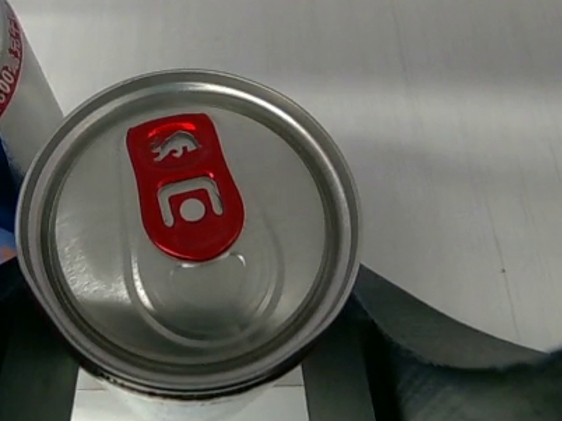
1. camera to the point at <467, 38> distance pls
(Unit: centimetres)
The point at <467, 38> sits about 26.8 centimetres away.
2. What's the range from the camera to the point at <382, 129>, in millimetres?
244 millimetres or so.
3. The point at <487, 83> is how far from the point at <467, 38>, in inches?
Around 1.0 inches.
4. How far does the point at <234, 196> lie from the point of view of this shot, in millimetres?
Looks like 75 millimetres.
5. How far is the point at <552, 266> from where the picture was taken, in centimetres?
About 23.1 centimetres.
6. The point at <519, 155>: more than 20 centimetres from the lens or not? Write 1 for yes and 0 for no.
1
